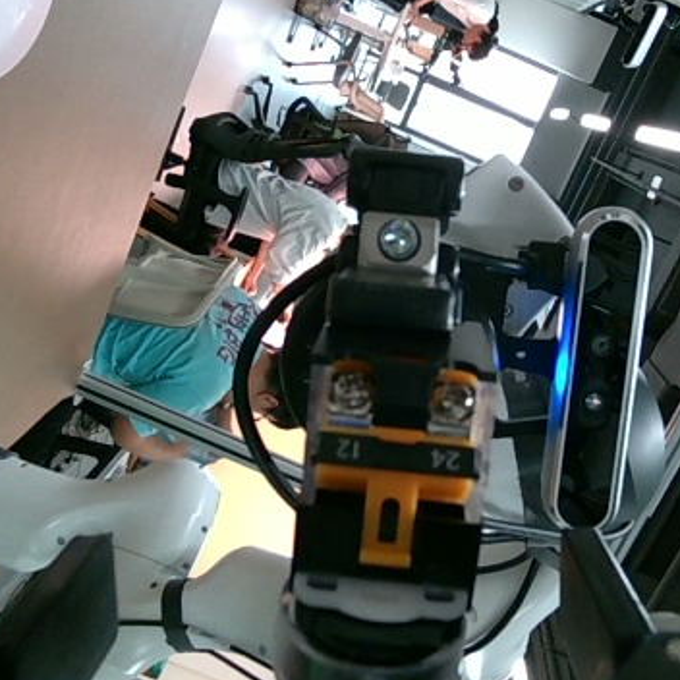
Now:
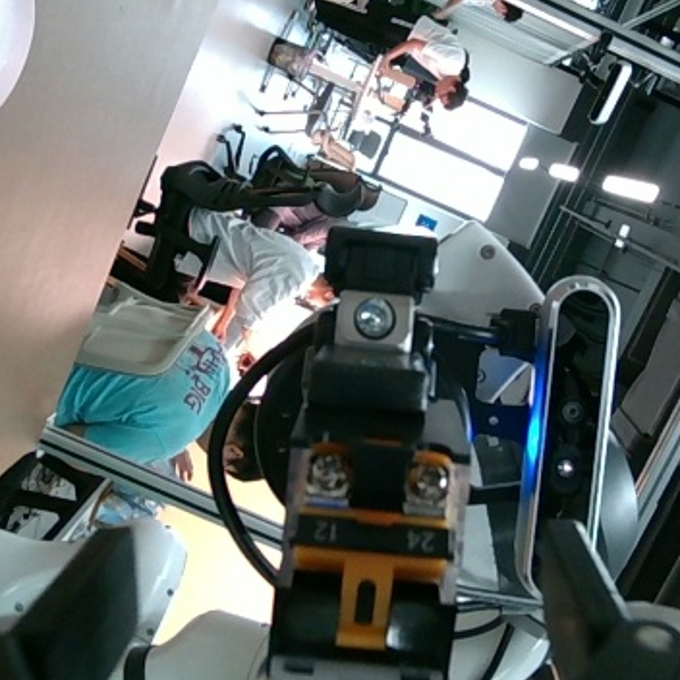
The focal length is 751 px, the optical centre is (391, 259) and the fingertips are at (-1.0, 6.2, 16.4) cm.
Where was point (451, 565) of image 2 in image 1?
[476, 484]
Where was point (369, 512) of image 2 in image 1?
[393, 431]
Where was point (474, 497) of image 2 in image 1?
[499, 429]
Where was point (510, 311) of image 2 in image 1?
[539, 244]
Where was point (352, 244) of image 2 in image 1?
[376, 166]
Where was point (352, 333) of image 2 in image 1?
[376, 255]
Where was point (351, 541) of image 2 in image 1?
[374, 460]
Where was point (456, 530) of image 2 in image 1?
[482, 450]
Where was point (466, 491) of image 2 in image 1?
[492, 415]
